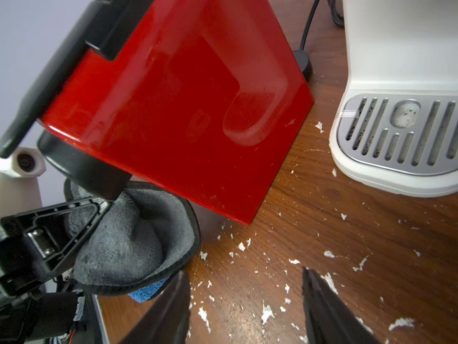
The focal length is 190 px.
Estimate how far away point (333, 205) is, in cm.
19.5
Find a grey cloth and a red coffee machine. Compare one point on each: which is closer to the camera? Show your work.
Grey cloth: at (142, 238), depth ≈ 21.1 cm
Red coffee machine: at (169, 95), depth ≈ 13.9 cm
Compare the depths: 13.9 < 21.1
Answer: red coffee machine
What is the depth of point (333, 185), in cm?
20.2
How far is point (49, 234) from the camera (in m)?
0.195
